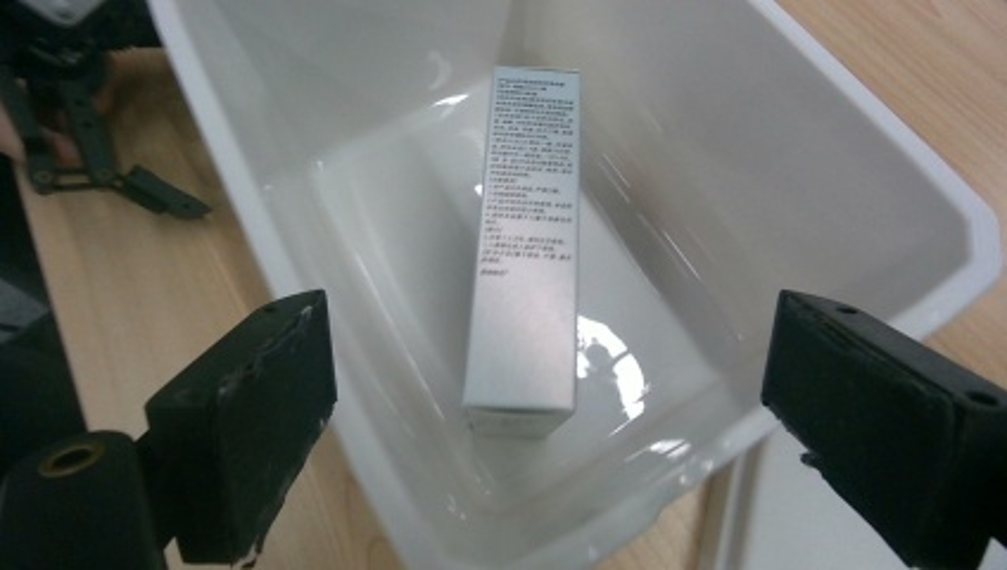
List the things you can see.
Carton, plastic bin, gripper jaws, wooden surface, dark mechanism

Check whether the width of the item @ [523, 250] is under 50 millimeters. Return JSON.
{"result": true}

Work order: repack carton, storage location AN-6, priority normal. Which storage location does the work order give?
AN-6

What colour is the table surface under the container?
Light wood brown

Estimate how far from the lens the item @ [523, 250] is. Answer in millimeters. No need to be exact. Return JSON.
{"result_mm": 171}

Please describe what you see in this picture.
A narrow silvery carton printed with small text lies inside a white plastic bin on a wooden surface, with black gripper jaws on either side and part of another dark mechanism at the upper left.

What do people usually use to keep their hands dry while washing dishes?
Rubber gloves

